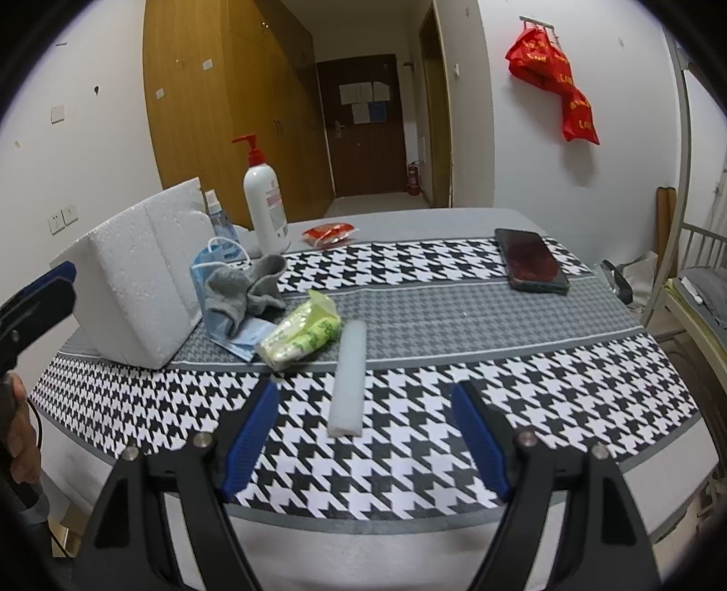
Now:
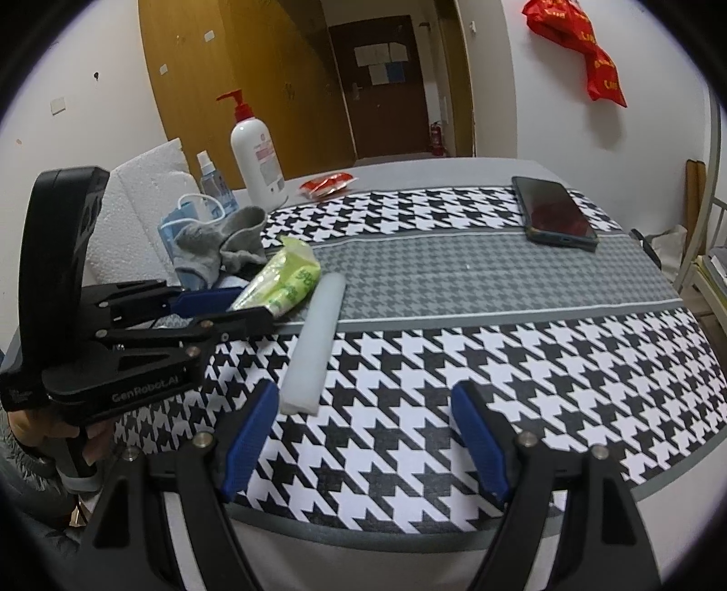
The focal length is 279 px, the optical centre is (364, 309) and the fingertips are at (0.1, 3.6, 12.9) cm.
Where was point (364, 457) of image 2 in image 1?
[405, 463]
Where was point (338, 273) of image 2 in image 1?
[358, 320]
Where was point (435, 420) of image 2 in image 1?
[455, 431]
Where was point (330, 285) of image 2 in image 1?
[355, 331]
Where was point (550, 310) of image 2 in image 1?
[531, 346]
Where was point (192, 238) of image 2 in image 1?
[225, 282]
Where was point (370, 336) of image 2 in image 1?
[394, 372]
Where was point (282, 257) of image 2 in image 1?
[308, 308]
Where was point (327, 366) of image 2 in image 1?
[363, 397]
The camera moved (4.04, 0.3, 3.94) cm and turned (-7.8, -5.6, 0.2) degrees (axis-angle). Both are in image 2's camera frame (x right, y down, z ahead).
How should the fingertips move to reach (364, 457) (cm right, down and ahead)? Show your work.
Same point in image 1: (405, 463)
Lens distortion: too large to triangulate
Depth by eye ≈ 11.9 cm
Right of the camera ≈ 0.0 cm
Down from the camera ≈ 7.0 cm
From the fingertips = (right, down, depth) - fingertips = (0.0, 7.0, 11.9) - (0.1, 3.6, 12.9) = (-0.1, 3.4, -1.0) cm
Is that point where the fingertips would close? no
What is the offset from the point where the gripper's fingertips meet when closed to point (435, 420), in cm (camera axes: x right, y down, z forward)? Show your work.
Same point in image 1: (455, 431)
Lens distortion: too large to triangulate
Depth by eye ≈ 12.6 cm
Right of the camera ≈ 3.5 cm
Down from the camera ≈ 5.4 cm
From the fingertips = (right, down, depth) - fingertips = (3.5, 5.4, 12.6) - (0.1, 3.6, 12.9) = (3.4, 1.8, -0.3) cm
Is that point where the fingertips would close? maybe
